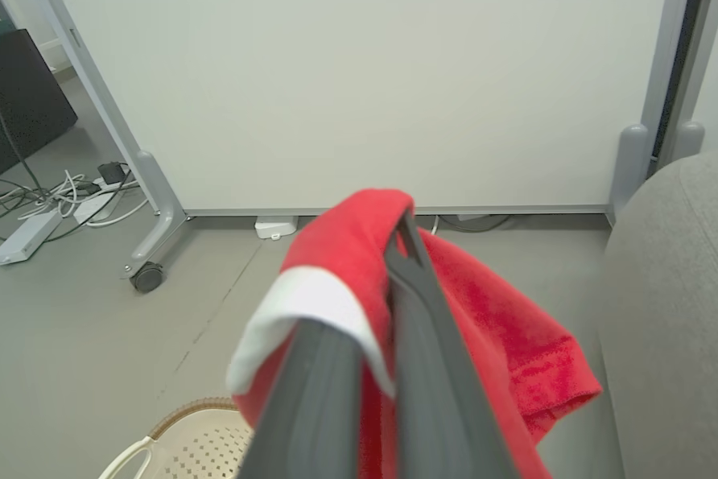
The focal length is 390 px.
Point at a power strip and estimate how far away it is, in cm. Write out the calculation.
Position in the image: (24, 234)
Endpoints: (1, 265), (55, 209)
Span in the image = sqrt((55 - 1)^2 + (265 - 209)^2) = 78 px
True span: about 21.4 cm
Depth = focal length * true span / span in the image = 390 * 21.4 / 78 = 107.0 cm
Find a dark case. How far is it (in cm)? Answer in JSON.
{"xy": [8, 93], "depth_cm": 163.8}
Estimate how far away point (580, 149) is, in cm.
65.8
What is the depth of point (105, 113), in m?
0.78
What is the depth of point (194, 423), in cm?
43.6
